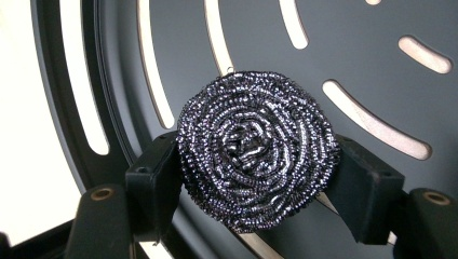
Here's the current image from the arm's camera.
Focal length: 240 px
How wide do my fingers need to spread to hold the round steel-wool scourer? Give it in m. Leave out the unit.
0.047
